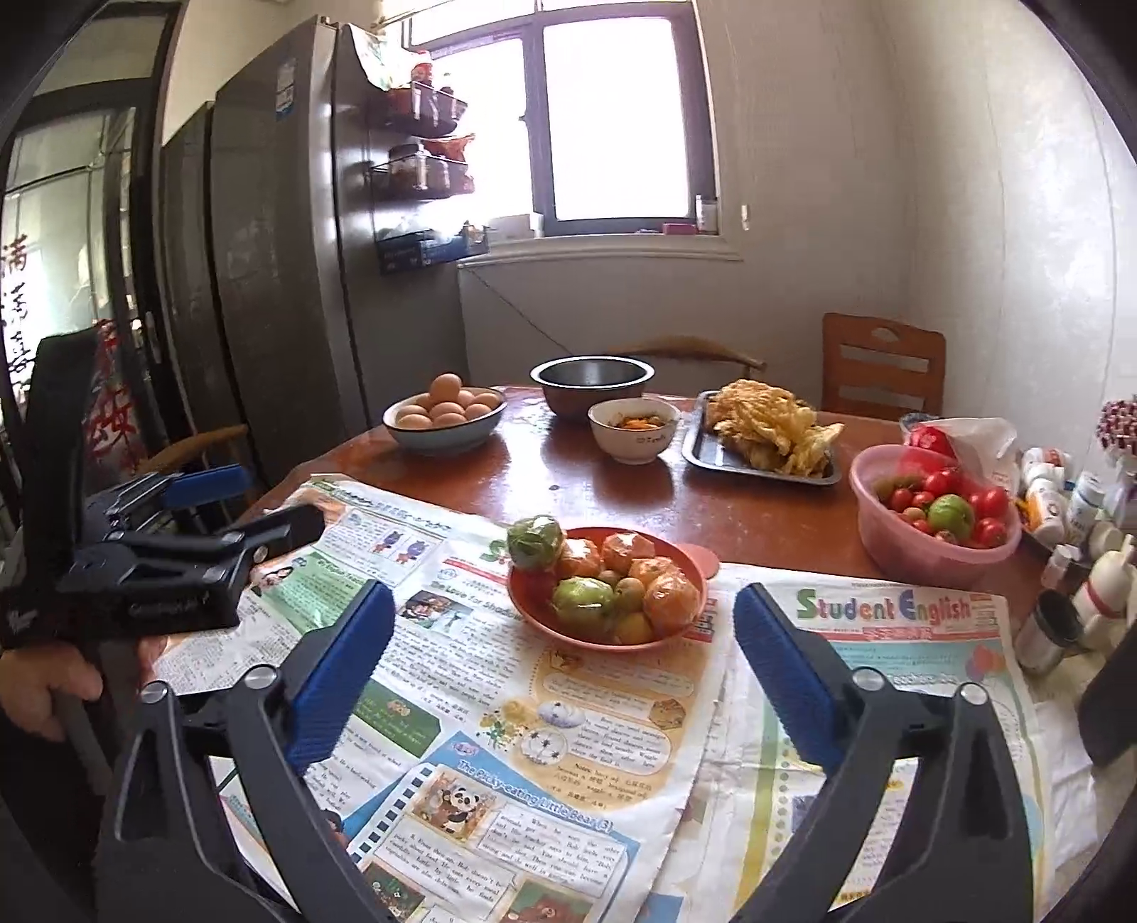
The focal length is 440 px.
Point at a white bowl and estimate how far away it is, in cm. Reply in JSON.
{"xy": [633, 446], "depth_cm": 51.5}
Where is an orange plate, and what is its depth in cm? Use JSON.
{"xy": [531, 588], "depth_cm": 32.9}
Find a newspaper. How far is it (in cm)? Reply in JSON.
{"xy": [507, 774], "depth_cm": 21.2}
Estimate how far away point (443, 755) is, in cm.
22.2
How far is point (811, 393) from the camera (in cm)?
125.1
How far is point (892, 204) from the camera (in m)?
0.890
